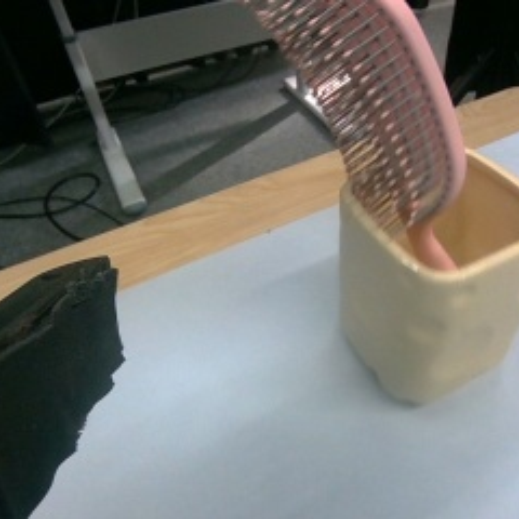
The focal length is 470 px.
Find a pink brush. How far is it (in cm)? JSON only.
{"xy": [353, 44], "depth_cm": 15.5}
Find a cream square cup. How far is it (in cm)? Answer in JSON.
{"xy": [431, 321], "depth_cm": 20.3}
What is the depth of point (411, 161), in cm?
17.4
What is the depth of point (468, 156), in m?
0.246
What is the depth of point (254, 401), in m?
0.273
